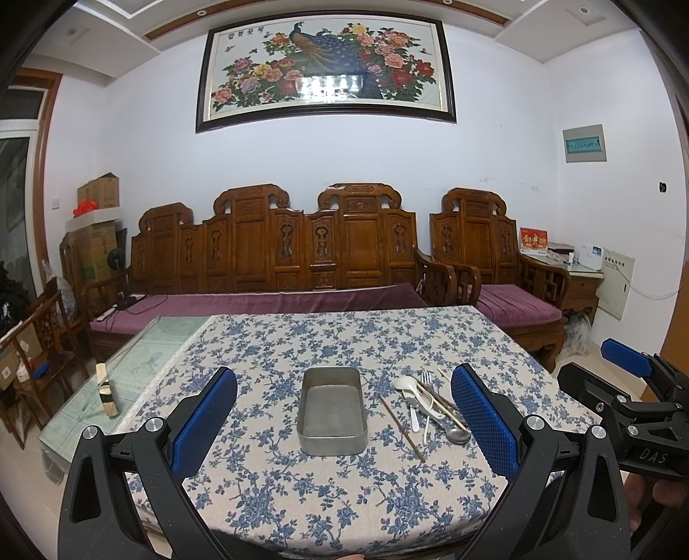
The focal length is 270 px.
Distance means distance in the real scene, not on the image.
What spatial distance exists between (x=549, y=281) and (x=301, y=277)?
1.570 meters

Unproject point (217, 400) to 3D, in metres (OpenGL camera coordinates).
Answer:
(-0.052, -0.044, -0.094)

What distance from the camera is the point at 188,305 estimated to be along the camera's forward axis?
1.395 metres

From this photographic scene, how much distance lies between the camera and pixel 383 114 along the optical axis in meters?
1.442

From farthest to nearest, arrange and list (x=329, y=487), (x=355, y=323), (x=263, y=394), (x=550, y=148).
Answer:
1. (x=550, y=148)
2. (x=355, y=323)
3. (x=263, y=394)
4. (x=329, y=487)

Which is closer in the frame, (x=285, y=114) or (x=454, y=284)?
(x=454, y=284)

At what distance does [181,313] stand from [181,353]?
2.352ft

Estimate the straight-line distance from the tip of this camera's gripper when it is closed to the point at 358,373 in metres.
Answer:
0.465

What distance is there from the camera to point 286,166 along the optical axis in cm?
154.0

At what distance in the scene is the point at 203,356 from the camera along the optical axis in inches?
27.66

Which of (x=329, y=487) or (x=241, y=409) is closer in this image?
(x=329, y=487)

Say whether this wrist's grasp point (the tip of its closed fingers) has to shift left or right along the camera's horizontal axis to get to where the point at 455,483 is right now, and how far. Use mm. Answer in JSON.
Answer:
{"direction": "right", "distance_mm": 183}

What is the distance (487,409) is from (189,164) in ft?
6.743

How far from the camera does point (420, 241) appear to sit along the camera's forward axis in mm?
1694

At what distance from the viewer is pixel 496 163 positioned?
152.6 centimetres

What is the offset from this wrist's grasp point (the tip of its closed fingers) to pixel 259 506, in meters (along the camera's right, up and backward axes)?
(-0.130, -0.294, -0.163)

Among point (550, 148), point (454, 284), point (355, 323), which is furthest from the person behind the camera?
point (550, 148)

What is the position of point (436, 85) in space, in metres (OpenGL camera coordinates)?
(0.648, 1.448, -1.346)

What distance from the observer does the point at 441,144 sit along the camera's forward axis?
1503mm

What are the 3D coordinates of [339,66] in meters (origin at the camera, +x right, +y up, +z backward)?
(-0.034, 1.531, -1.300)

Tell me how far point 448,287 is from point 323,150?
3.746 feet

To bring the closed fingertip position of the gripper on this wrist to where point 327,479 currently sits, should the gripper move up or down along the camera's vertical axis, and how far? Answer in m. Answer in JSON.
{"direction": "down", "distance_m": 0.270}

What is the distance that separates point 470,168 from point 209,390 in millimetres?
1952

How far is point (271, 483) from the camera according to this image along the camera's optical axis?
13.39 inches

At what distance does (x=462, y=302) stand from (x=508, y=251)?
787mm

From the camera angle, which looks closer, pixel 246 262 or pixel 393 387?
pixel 393 387

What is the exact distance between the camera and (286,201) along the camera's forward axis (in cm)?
158.1
